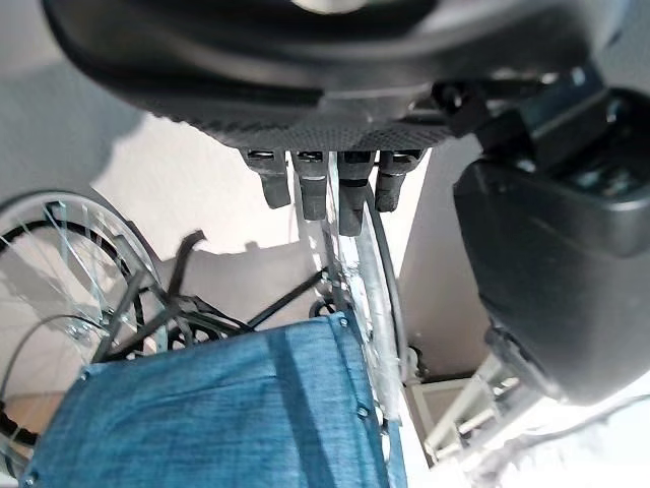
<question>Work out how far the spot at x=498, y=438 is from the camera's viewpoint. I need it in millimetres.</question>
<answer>The spot at x=498, y=438 sits about 542 millimetres away.</answer>
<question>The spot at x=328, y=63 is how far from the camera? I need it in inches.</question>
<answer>The camera is 2 inches from the spot at x=328, y=63.</answer>
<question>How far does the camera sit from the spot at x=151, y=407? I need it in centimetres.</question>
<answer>Maybe 46 centimetres.</answer>
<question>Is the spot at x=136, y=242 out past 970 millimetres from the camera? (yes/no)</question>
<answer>No.</answer>
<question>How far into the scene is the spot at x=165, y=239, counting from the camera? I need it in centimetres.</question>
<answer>77 centimetres or so.</answer>
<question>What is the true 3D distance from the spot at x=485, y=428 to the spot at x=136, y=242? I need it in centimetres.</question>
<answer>That's roughly 87 centimetres.</answer>
